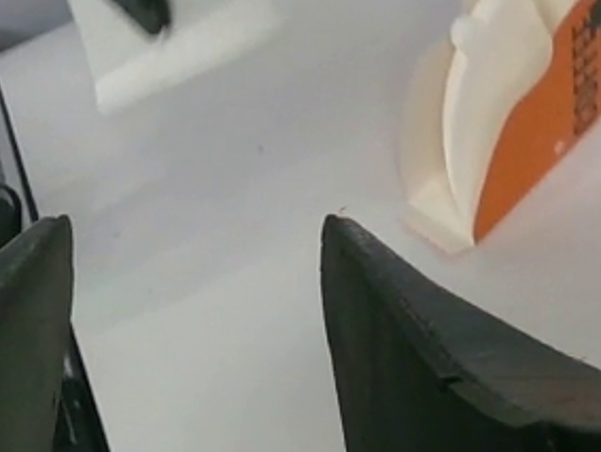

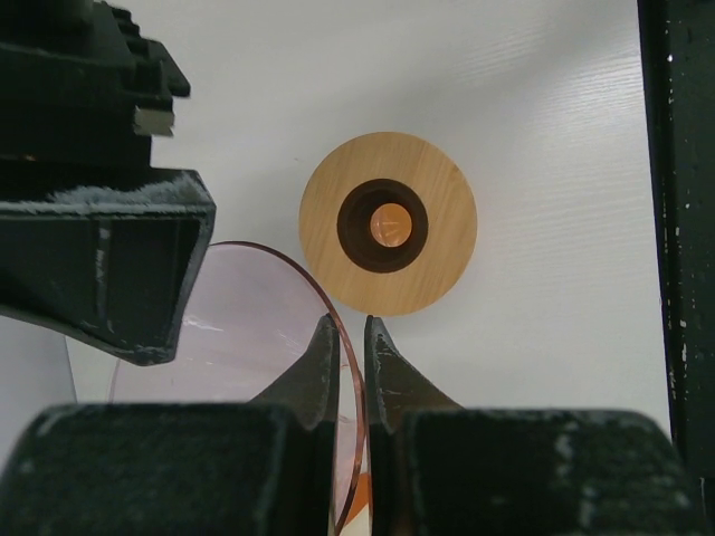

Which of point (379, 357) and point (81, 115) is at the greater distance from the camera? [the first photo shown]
Point (81, 115)

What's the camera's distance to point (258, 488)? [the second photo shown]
3 centimetres

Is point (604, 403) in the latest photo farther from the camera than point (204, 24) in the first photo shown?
Yes

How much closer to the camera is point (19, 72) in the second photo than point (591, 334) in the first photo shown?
40 centimetres

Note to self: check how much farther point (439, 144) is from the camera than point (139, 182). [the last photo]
29 centimetres

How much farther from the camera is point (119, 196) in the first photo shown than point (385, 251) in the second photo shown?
30 centimetres

